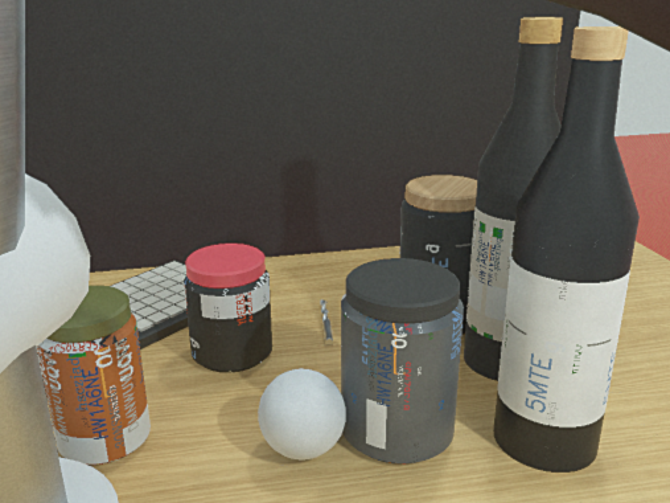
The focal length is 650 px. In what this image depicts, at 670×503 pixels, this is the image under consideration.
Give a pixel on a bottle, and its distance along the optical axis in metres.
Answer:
[568,274], 0.422 metres

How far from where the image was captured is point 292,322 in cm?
68.8

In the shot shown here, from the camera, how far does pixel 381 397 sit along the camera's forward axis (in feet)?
1.512

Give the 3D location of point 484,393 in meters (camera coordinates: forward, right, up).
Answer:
(0.569, 0.128, -0.122)

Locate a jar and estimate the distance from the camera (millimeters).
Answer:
[401, 359], 445 millimeters

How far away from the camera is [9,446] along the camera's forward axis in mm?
327

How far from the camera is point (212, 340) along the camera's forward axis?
580mm

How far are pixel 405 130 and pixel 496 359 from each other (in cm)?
50.6

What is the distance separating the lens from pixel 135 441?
0.488 metres

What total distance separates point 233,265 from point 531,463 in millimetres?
287

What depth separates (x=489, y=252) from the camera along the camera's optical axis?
552 mm

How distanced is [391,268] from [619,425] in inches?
8.86

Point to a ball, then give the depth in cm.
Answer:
(301, 414), 45.6 cm

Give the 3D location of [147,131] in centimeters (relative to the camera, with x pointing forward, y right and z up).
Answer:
(92.1, -26.9, 17.1)

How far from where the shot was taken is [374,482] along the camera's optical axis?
468 millimetres

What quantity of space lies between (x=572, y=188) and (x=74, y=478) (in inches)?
14.48

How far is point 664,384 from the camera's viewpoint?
0.584 m
